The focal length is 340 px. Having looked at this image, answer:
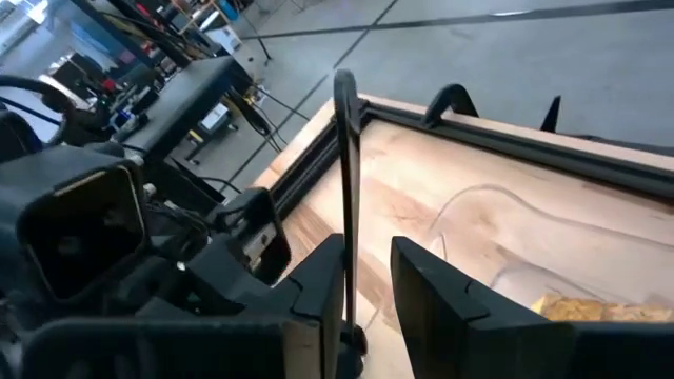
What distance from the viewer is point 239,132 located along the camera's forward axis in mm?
3393

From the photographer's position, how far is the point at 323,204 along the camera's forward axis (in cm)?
54.3

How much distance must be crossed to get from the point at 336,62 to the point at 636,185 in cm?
294.9

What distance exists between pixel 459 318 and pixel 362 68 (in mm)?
2850

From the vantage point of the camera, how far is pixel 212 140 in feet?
12.015

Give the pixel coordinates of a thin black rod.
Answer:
[345, 180]

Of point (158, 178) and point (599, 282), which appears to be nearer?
point (599, 282)

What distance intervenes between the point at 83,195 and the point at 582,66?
1.854 meters

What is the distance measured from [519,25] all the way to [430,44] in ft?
1.939

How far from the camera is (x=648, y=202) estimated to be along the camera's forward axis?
0.924ft

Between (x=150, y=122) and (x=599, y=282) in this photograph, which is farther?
(x=150, y=122)

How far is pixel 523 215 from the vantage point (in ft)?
1.112

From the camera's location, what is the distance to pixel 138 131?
1039 millimetres

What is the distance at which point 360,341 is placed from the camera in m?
0.121

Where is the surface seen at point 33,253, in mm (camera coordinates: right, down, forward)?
(-100, 21, 112)

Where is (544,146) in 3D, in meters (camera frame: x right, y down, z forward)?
(0.218, -0.046, 0.355)

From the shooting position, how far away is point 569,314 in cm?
22.6

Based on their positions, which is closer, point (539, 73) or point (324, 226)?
point (324, 226)
